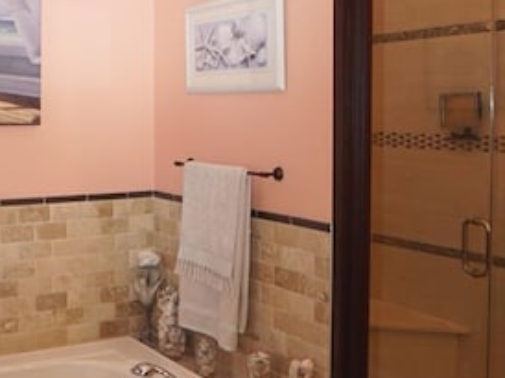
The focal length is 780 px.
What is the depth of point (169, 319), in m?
3.06
